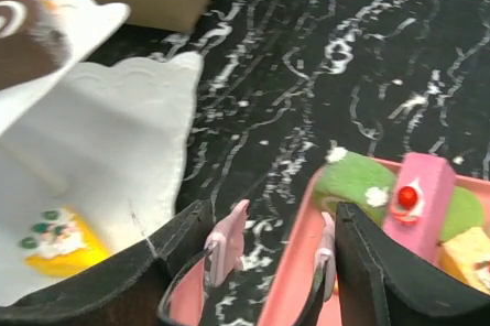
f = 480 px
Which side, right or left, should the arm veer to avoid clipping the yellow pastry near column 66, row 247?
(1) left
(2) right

(2) right

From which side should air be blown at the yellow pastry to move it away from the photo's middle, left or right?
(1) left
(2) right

(2) right

